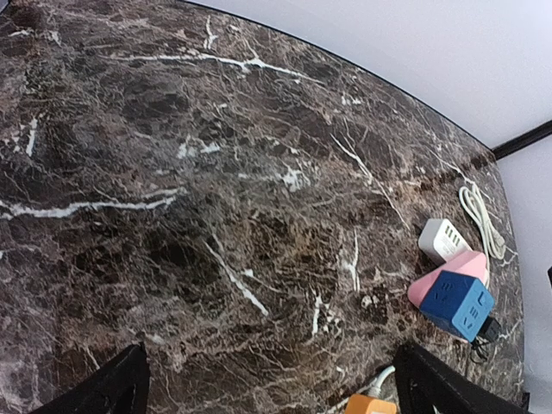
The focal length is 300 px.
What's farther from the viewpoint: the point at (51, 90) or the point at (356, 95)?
The point at (356, 95) lies farther out.

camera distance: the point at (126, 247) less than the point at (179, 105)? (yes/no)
yes

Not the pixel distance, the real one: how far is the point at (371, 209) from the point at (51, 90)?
About 38.5 cm apart.

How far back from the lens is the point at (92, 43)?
About 25.4 cm.

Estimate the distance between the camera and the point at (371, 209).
Depth: 35.4 cm.

